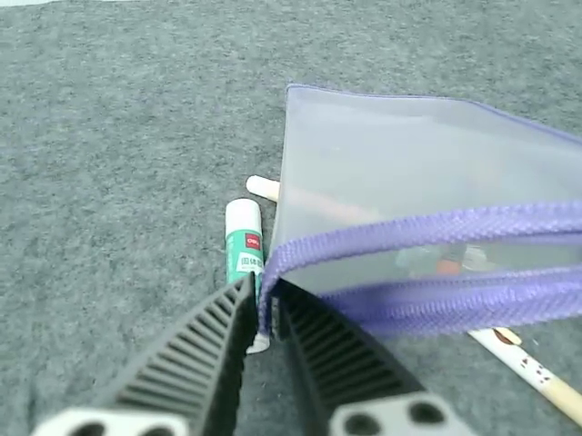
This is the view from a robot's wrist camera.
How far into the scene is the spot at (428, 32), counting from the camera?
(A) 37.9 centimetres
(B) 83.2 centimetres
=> A
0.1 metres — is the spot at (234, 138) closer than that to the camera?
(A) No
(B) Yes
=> A
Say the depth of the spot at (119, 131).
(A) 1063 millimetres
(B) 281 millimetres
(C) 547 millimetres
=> B
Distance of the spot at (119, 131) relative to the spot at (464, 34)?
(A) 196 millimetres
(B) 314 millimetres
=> B
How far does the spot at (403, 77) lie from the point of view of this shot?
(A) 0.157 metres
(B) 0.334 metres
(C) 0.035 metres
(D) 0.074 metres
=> B
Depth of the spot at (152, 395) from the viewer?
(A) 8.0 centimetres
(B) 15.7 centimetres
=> A
